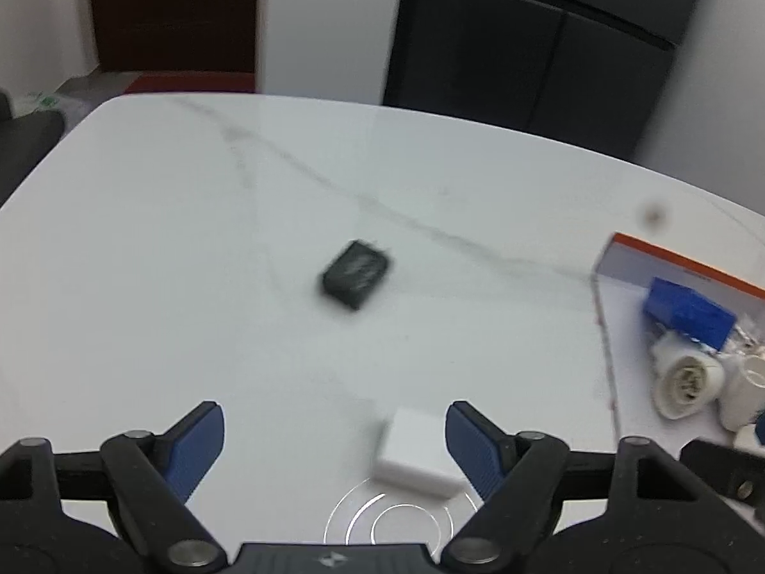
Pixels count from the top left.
2.1 cm wide hole, the black charger pass or not
Write 1 for yes and 0 for no.
=> 0
Determine the distance from the black charger at pixel (355, 274) to the table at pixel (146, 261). (in cm)
=> 16.2 cm.
